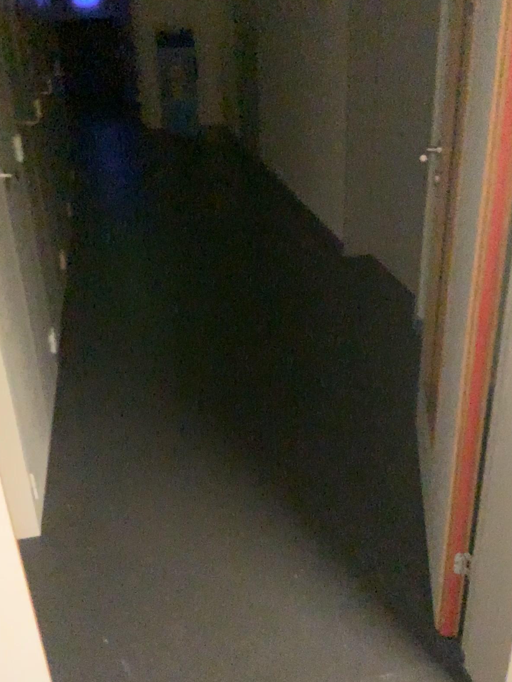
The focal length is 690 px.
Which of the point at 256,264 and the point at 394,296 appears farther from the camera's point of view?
the point at 256,264

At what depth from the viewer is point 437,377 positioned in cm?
153

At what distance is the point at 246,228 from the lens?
183 inches

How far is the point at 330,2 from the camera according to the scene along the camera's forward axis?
385cm

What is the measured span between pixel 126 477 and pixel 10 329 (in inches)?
24.8

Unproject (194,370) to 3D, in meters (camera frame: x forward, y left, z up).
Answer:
(2.97, 0.26, -0.13)

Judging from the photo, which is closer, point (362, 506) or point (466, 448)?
point (466, 448)

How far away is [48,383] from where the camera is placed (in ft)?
8.90

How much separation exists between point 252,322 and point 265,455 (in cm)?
108

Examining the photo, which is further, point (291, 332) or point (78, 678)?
point (291, 332)

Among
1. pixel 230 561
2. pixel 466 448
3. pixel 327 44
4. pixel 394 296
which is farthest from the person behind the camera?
pixel 327 44

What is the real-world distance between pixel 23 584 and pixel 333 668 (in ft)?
2.57

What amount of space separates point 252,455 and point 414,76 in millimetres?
1931

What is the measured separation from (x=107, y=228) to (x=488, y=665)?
12.5 feet

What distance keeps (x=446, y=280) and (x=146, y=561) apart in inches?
45.1

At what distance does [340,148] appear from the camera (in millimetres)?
4115

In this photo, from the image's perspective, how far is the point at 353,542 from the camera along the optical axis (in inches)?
79.7

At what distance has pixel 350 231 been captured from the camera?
422cm

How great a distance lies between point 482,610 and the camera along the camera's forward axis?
152 centimetres

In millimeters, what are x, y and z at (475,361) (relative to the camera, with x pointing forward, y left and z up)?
(1381, -437, -40)

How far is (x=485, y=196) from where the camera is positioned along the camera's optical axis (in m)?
1.29

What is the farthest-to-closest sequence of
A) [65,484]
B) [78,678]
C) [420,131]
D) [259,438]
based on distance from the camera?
[420,131] → [259,438] → [65,484] → [78,678]

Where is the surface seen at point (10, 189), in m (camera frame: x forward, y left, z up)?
(2.35, 0.84, 0.52)
